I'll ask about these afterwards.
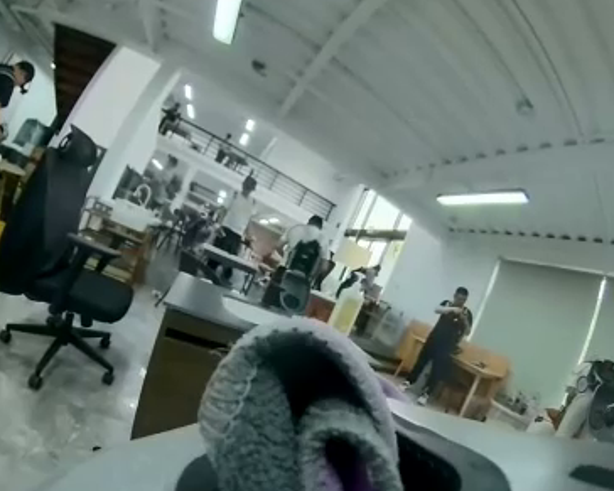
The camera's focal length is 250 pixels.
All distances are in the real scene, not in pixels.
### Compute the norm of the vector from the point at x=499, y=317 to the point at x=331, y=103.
Best guess: 4.17 metres.

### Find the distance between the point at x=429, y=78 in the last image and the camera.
About 1.95 metres from the camera.

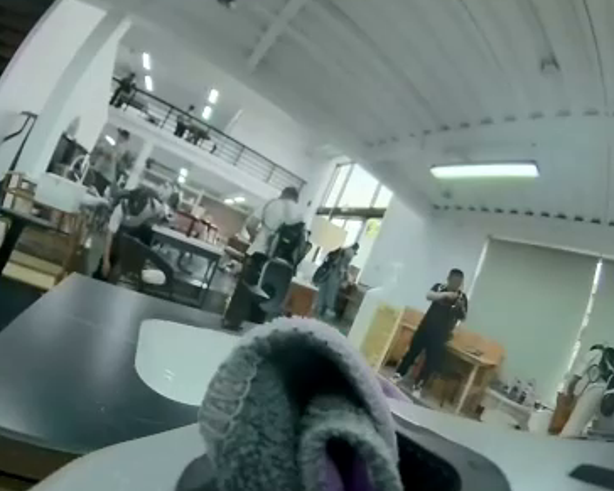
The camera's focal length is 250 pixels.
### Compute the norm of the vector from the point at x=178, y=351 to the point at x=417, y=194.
Around 4.64 metres.

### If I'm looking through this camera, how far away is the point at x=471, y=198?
Close to 3.69 metres.

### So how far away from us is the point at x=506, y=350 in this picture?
Approximately 2.96 metres.

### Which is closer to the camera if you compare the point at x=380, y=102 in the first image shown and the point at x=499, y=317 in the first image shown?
Looks like the point at x=380, y=102 in the first image shown.

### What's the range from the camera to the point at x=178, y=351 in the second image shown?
Roughly 0.41 metres from the viewpoint.

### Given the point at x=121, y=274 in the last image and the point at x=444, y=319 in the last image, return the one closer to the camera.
the point at x=121, y=274 in the last image

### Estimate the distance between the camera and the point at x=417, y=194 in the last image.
That's 4.34 metres.

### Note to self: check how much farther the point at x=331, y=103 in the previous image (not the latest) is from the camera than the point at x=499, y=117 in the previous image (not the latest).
0.92 metres more distance.

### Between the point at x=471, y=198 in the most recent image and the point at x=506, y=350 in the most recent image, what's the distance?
Close to 2.47 metres.

